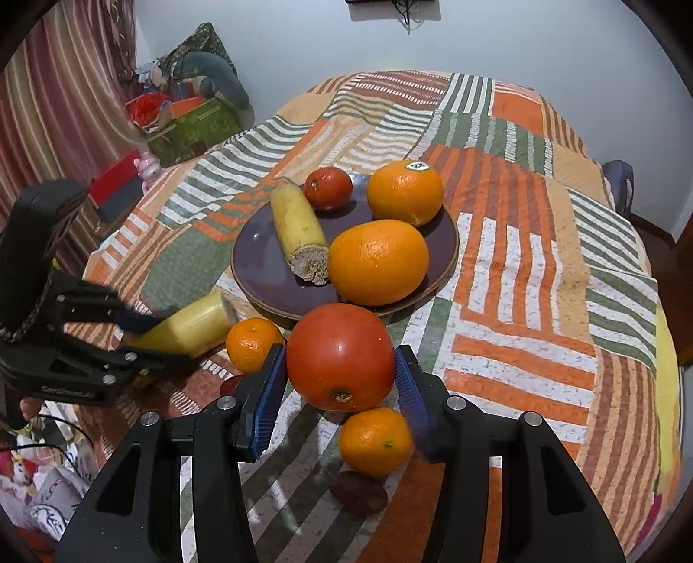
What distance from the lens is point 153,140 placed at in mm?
1132

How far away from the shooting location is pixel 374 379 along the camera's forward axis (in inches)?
3.93

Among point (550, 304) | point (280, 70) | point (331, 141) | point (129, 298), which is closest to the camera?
point (550, 304)

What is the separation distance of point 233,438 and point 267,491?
67mm

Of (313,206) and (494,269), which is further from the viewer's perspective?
(313,206)

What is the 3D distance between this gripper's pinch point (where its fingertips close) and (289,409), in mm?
46

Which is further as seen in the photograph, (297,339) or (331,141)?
(331,141)

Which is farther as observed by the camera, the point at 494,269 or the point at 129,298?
the point at 129,298

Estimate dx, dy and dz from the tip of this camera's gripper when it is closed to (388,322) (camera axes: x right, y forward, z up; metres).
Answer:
(0.031, 0.039, 0.014)

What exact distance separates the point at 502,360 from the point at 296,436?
5.02 inches

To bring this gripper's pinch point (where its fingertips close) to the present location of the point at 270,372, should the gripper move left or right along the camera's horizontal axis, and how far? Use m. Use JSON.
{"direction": "left", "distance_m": 0.027}

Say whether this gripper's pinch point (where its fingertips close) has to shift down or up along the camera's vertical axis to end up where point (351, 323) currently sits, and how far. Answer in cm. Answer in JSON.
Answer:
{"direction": "up", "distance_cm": 2.2}

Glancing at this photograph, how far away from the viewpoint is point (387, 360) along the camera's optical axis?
10.5 cm

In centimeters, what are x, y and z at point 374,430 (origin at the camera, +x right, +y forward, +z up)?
(1.4, 9.3, -5.6)

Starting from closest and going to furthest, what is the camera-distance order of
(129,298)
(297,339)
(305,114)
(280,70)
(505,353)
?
(297,339)
(505,353)
(129,298)
(305,114)
(280,70)

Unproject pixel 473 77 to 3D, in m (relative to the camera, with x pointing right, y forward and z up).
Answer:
(0.325, 0.437, 0.507)

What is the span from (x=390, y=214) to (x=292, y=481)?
0.645ft

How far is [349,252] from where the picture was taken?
153 mm

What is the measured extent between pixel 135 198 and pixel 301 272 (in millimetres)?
1005

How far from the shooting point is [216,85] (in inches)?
42.85

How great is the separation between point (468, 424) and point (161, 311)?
9.82 inches

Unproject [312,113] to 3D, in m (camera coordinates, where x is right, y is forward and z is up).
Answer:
(-0.051, 0.436, 0.334)

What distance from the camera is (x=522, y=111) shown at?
1.157 ft

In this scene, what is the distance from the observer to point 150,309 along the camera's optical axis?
211mm

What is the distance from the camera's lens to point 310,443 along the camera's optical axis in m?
0.12

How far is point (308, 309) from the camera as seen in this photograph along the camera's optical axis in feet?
0.58

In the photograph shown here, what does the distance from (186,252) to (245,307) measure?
4.87 inches
